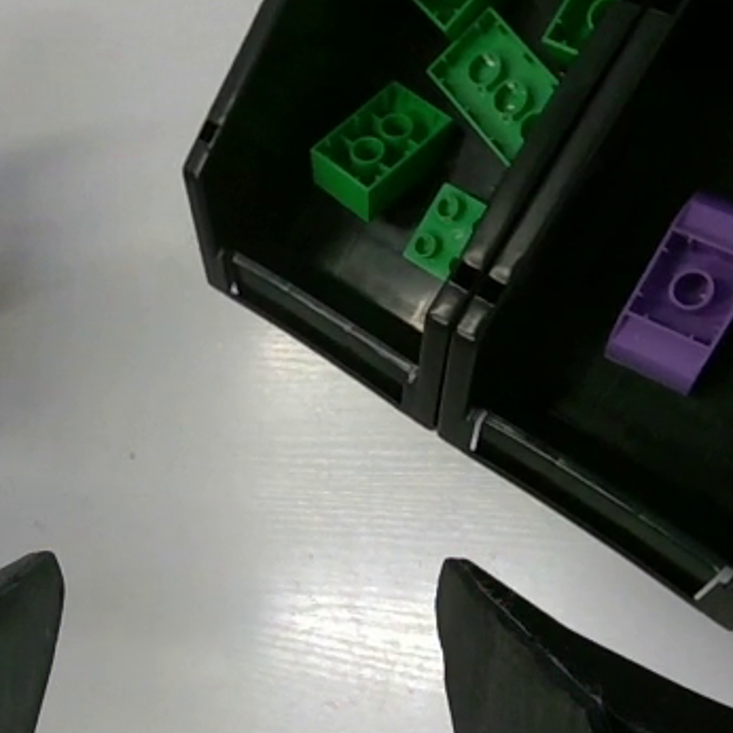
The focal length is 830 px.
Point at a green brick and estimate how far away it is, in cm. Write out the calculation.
Position in the image: (382, 149)
Endpoints: (331, 194), (433, 108)
Size in the image = √((433 − 331)² + (194 − 108)²) = 133 px
Real size ≈ 5.2 cm
Distance from the camera = focal length × real size ÷ size in the image = 830 × 5.2 ÷ 133 = 32.5 cm
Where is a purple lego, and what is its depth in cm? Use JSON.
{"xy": [717, 248], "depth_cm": 26.6}
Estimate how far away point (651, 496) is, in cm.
27.7
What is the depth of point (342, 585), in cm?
36.3
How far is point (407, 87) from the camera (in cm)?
33.3
